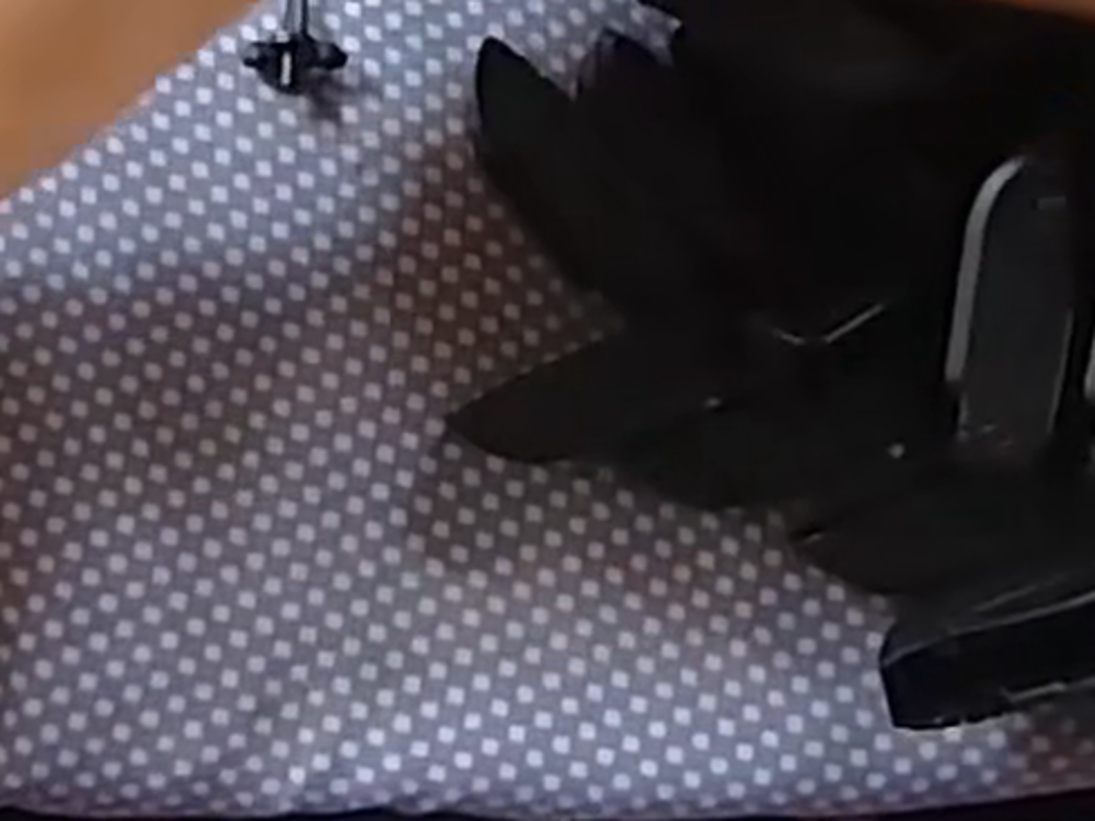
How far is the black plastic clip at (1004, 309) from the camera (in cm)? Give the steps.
Edge pixels: (1036, 151), (994, 464)
Actual span ≈ 5.1 cm
Span in pixels = sqrt((1036 - 994)^2 + (464 - 151)^2) = 316 px
Focal length ≈ 1630 px
Depth = focal length * actual span / span in pixels = 1630 * 5.1 / 316 = 26.3 cm
